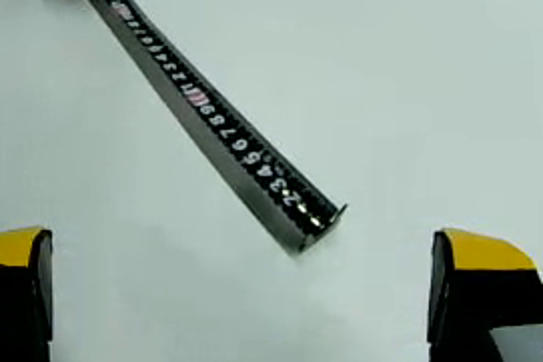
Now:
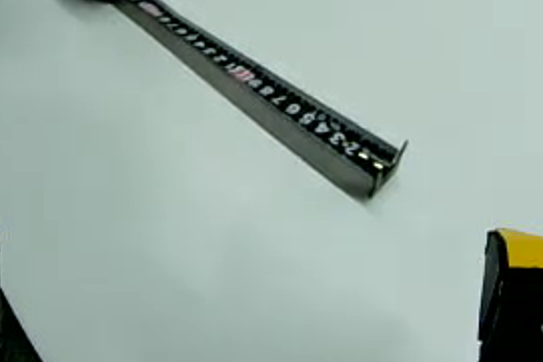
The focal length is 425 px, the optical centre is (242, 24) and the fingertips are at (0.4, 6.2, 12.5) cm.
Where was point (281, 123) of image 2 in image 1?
[226, 157]
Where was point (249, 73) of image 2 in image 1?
[204, 97]
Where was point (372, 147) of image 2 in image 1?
[312, 201]
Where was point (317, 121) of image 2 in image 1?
[262, 162]
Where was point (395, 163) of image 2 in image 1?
[333, 221]
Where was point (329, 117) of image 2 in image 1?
[275, 159]
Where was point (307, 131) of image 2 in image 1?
[248, 172]
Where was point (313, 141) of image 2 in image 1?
[253, 184]
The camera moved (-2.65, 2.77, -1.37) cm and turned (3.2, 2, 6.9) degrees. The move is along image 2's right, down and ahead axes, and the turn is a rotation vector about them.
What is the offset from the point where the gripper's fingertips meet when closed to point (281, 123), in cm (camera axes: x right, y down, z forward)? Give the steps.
Match in image 1: (226, 157)
Lens distortion: small
With the camera's turn undone = (226, 157) rotated by (-3.2, -2, -6.9) degrees = (229, 186)
Parallax in y = 186 - 123 = 63 px
Pixels from centre = 186 - 24 = 162 px
Depth = (focal length × move down - pixels from centre × move ahead) / parallax = (425 × 2.77 - 162 × (-1.37)) / 63 = (1177.25 - (-221.94)) / 63 = 1399.19 / 63 = 22.2 cm
Right of the camera = (x - centre x) × depth / focal length = (281 - 242) × 22.2 / 425 = 2.0 cm
Down from the camera = (y - centre y) × depth / focal length = (123 - 24) × 22.2 / 425 = 5.2 cm
From the fingertips = (right, down, depth) - fingertips = (2.0, 5.2, 22.2) - (0.4, 6.2, 12.5) = (1.6, -1.0, 9.7) cm
Between the fingers? no
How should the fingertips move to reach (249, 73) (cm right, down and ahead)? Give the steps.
Match in image 1: (204, 97)
Lens distortion: small
With the camera's turn undone = (204, 97) rotated by (-3.2, -2, -6.9) degrees = (199, 127)
Parallax in y = 127 - 73 = 54 px
Pixels from centre = 127 - 24 = 103 px
Depth = (focal length × move down - pixels from centre × move ahead) / parallax = (425 × 2.77 - 103 × (-1.37)) / 54 = (1177.25 - (-141.11)) / 54 = 1318.36 / 54 = 24.4 cm
Right of the camera = (x - centre x) × depth / focal length = (249 - 242) × 24.4 / 425 = 0.4 cm
Down from the camera = (y - centre y) × depth / focal length = (73 - 24) × 24.4 / 425 = 2.8 cm
From the fingertips = (right, down, depth) - fingertips = (0.4, 2.8, 24.4) - (0.4, 6.2, 12.5) = (0.0, -3.4, 11.9) cm
Between the fingers? no
